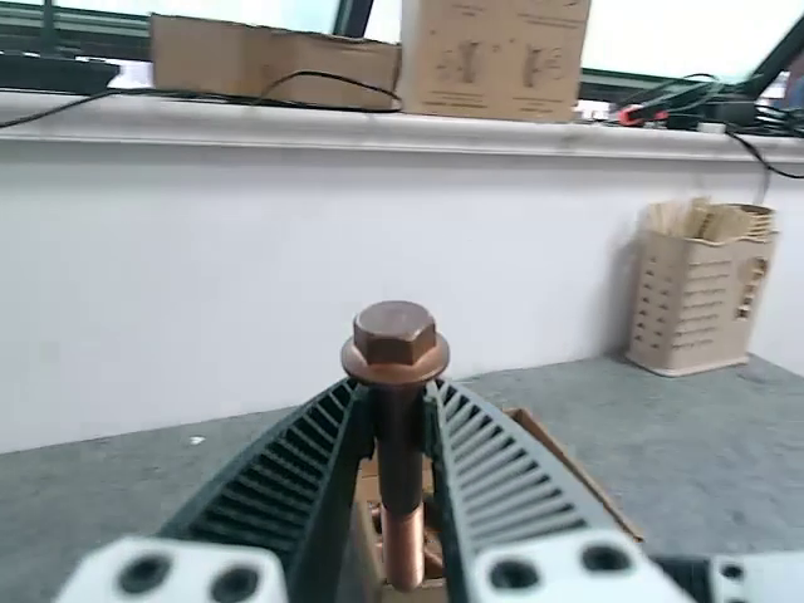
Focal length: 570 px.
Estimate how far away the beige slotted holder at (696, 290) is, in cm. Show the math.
Actual size ≈ 23.1 cm
Opposite edges: (687, 373), (712, 204)
Size in pixels = √((712 - 687)² + (373 - 204)²) = 171 px
Depth = focal length × actual size / size in pixels = 570 × 23.1 / 171 = 77.0 cm
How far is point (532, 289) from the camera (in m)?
0.674
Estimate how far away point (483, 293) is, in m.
0.642
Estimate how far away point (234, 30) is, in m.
0.460
